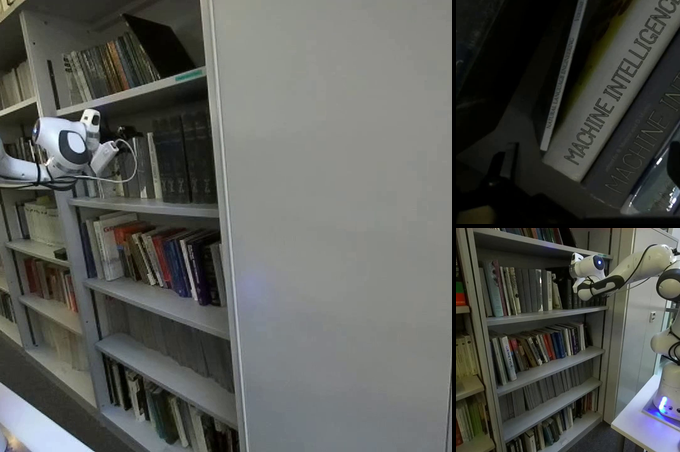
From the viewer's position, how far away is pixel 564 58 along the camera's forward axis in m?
0.205

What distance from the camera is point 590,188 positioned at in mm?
236

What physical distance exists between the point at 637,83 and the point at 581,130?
0.061m

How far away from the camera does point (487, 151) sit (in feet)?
1.266

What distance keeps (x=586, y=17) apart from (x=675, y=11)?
6.32 inches

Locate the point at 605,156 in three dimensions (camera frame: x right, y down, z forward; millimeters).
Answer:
(31, 38, 235)

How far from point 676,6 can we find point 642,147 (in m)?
0.116

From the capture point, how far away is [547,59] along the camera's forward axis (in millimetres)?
385

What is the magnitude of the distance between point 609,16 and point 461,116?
7.14 inches

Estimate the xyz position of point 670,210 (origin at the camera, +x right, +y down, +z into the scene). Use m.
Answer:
(0.089, 0.086, 0.245)

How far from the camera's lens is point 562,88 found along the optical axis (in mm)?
208

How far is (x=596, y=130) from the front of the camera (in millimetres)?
234

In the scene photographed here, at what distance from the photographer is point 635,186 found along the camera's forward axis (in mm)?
240

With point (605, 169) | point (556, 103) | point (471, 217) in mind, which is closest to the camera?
point (471, 217)

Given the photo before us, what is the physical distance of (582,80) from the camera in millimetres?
242

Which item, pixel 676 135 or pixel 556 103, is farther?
pixel 676 135

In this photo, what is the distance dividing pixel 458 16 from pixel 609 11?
186 millimetres

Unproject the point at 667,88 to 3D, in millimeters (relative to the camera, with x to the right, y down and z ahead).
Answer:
(80, -19, 231)

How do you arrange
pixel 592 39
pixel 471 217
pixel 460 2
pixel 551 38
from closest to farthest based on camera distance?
pixel 471 217, pixel 460 2, pixel 592 39, pixel 551 38

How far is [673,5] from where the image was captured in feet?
0.747

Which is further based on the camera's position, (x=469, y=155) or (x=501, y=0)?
(x=469, y=155)

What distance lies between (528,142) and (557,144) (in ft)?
0.554

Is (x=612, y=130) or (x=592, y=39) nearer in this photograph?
(x=612, y=130)
